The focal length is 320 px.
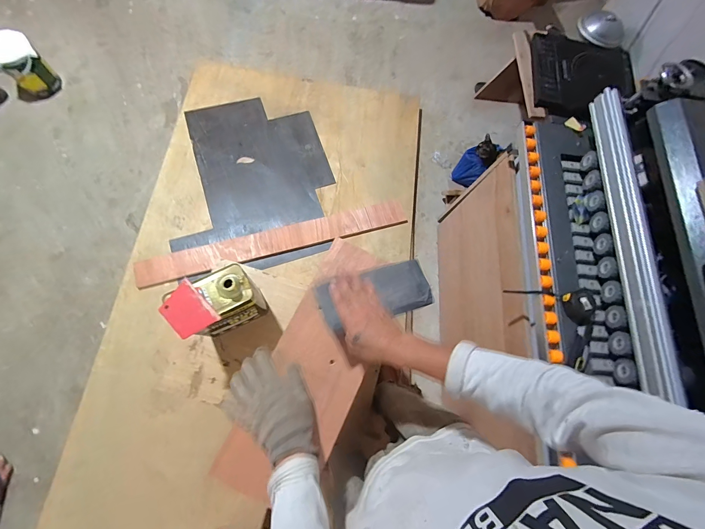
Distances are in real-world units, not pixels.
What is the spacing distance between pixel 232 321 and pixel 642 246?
3.155 feet

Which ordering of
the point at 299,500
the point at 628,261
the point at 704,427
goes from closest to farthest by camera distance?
the point at 704,427 → the point at 299,500 → the point at 628,261

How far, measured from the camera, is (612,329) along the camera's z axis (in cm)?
72.5

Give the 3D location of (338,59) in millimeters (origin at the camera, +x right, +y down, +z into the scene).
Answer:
(-88, -1254, 1930)

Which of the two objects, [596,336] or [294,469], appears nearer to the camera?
[294,469]

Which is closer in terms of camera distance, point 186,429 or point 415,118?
point 186,429

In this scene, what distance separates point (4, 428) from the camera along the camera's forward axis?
117.1 centimetres

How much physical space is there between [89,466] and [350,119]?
182.8 centimetres

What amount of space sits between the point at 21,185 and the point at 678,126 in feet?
7.766

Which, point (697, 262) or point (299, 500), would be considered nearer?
point (299, 500)

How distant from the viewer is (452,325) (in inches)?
50.59

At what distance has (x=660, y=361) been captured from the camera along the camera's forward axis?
0.630 metres

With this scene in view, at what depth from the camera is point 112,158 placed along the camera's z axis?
1596mm

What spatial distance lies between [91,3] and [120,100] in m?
0.684

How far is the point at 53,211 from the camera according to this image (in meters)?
1.432

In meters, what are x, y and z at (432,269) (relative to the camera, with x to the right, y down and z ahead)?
(0.391, 0.026, 1.542)

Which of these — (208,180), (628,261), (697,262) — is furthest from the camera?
(208,180)

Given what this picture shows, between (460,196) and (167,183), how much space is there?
1365 millimetres

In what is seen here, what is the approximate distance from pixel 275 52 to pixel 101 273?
1.495 metres

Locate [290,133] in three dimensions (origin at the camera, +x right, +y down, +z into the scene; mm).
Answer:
(-320, -672, 1616)

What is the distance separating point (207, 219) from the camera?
1458 millimetres

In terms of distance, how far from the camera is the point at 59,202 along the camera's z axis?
4.784ft

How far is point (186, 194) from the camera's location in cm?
146.6
